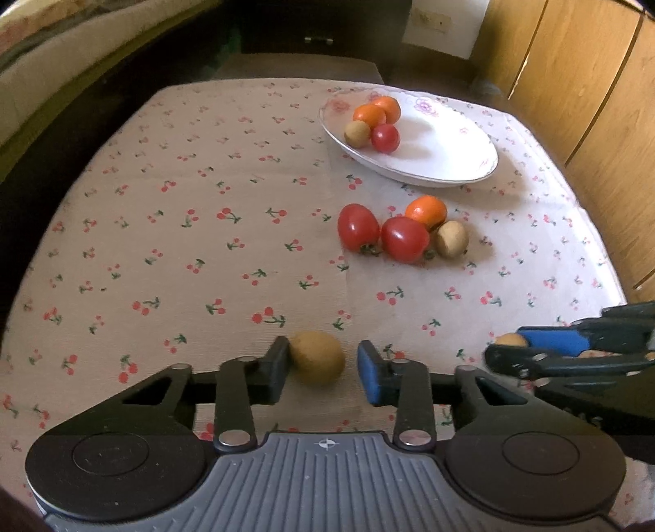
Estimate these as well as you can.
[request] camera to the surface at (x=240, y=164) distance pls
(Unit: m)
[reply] 0.256 m, roughly.
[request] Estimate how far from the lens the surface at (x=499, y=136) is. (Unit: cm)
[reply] Maybe 35.7 cm.
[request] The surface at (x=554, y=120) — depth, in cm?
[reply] It's about 67.9 cm away.
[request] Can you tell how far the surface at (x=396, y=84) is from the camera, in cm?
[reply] About 101.0 cm from the camera.
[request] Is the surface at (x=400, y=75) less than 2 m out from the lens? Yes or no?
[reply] yes
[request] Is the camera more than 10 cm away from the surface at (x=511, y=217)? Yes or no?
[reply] yes
